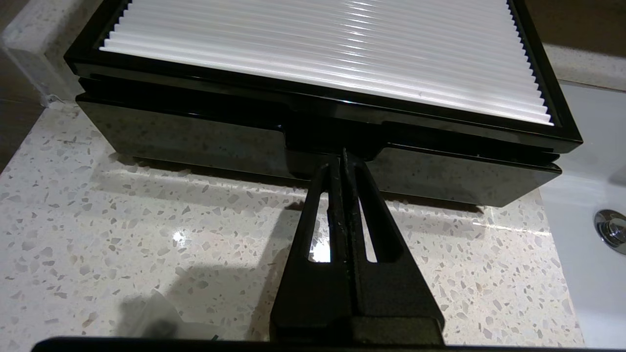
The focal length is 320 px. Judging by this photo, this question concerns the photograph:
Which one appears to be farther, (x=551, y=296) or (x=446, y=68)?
(x=551, y=296)

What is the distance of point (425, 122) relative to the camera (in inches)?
5.19

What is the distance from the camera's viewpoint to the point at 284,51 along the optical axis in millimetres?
138

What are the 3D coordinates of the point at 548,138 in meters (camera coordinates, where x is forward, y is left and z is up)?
(0.135, -0.100, 0.016)

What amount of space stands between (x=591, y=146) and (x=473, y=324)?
0.329 meters

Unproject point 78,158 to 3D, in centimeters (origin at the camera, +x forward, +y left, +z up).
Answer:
(17.3, 12.8, 1.0)

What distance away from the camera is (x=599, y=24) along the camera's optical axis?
11.72 inches

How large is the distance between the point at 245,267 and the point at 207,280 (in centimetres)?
1.8

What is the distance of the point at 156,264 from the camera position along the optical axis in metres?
0.152

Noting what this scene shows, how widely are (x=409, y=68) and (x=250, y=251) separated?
116 millimetres

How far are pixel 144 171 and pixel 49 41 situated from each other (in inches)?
3.10

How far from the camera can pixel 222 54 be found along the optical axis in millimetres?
132

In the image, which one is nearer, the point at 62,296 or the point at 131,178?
the point at 62,296

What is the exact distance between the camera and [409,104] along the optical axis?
131mm

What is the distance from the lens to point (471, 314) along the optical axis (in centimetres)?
16.0

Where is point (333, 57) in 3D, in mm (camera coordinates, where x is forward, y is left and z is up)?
(140, -9, 52)

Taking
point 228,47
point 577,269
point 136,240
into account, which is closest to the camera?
point 228,47

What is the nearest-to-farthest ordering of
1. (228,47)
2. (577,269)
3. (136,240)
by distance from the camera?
(228,47), (136,240), (577,269)

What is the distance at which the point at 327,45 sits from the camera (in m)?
0.144

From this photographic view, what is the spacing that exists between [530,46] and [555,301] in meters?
0.137

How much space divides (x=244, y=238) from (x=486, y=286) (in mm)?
131

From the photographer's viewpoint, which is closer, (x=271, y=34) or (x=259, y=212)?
(x=271, y=34)

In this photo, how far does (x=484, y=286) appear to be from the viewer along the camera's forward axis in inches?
6.63
